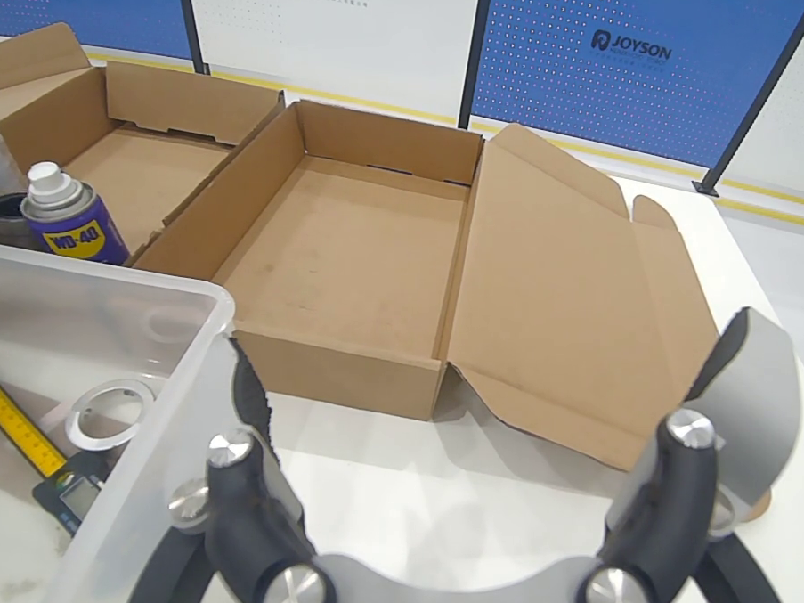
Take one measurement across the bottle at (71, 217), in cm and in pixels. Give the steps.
Real size ≈ 4.5 cm
Edge pixels: (37, 236), (101, 201)
Apparent size = sqrt((101 - 37)^2 + (236 - 201)^2) = 73 px
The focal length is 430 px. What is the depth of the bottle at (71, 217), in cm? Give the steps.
Depth = focal length * real size / apparent size = 430 * 4.5 / 73 = 26.5 cm
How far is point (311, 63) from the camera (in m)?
2.226
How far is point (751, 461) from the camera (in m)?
0.082
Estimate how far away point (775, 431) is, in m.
0.081
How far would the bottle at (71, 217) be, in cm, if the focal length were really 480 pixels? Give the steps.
Depth = focal length * real size / apparent size = 480 * 4.5 / 73 = 29.6 cm
